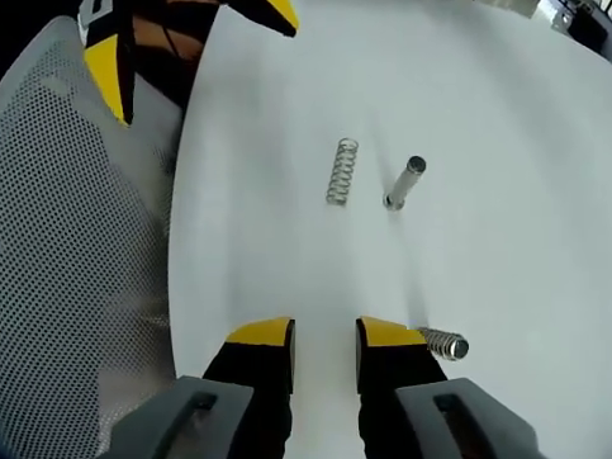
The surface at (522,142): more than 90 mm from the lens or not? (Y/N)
Y

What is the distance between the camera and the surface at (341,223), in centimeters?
19.6 cm

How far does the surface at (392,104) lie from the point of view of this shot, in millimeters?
226 mm

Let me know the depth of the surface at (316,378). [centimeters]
16.5 cm

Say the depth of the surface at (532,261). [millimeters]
176 mm

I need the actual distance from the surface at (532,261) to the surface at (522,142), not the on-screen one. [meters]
0.133 m

